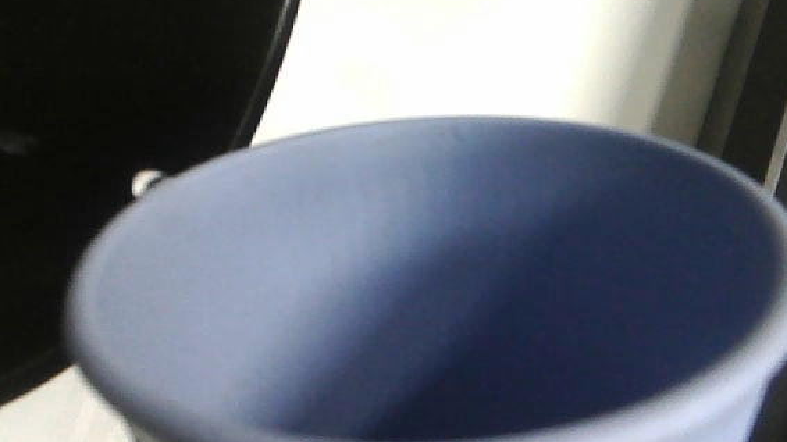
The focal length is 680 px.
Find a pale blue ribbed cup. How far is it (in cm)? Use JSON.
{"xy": [437, 371], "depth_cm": 13.5}
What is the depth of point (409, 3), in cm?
41.5
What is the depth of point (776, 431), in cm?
32.8
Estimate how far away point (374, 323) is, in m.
0.13
